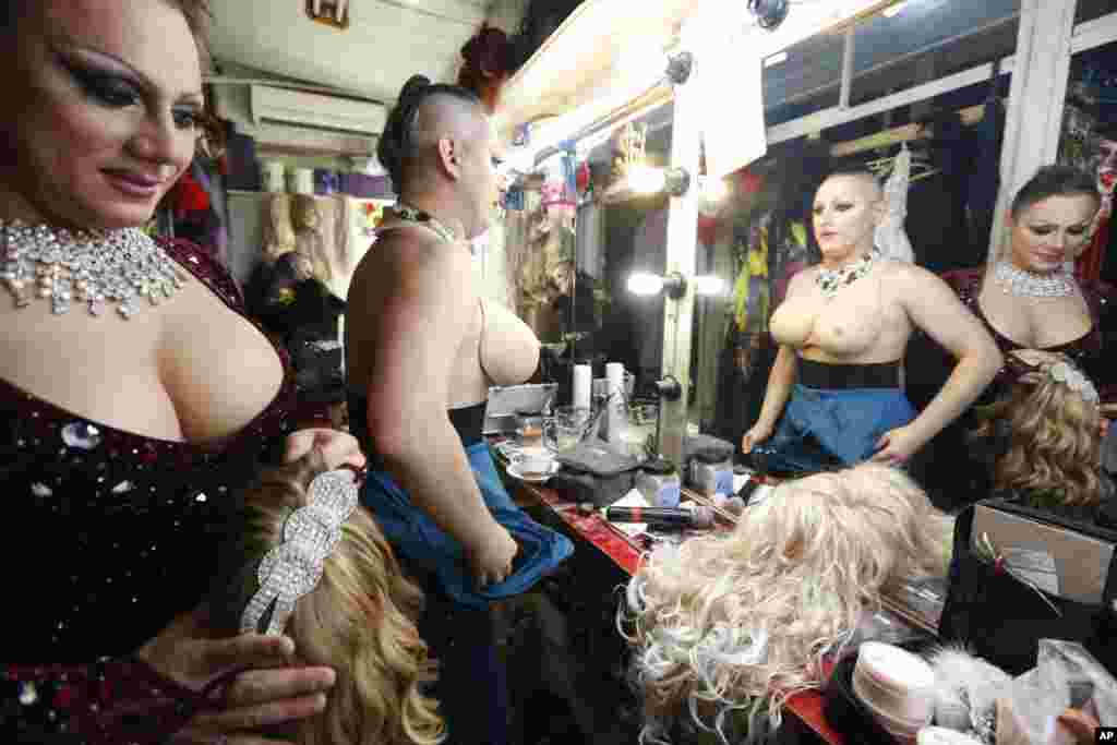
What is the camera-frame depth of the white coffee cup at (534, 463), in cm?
167.3
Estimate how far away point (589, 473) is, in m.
1.507
